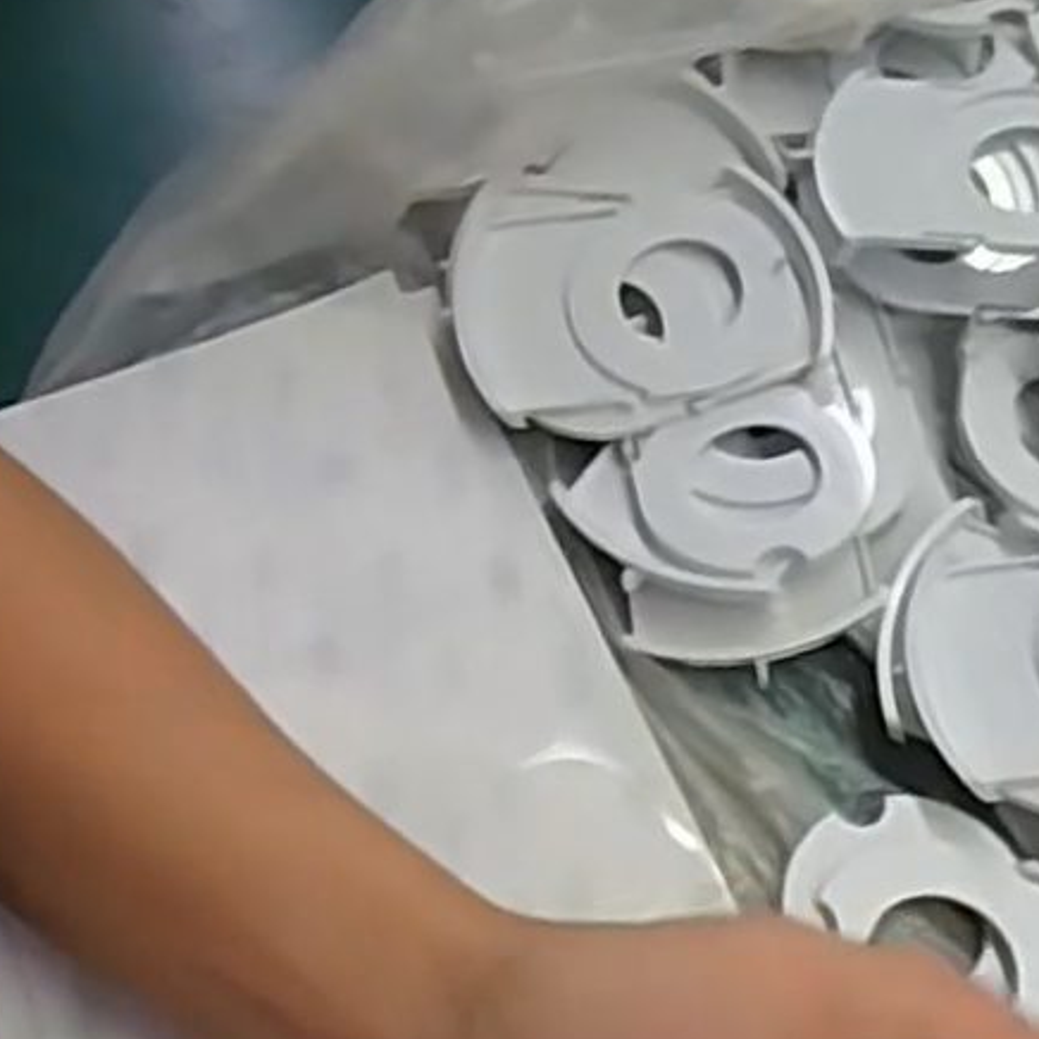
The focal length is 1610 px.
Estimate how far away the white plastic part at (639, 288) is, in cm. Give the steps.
Edges: (448, 305), (830, 305)
Actual size ≈ 9.3 cm
Size in pixels = 830 − 448 = 382 px
Depth = focal length × actual size ÷ size in pixels = 1610 × 9.3 ÷ 382 = 39.2 cm
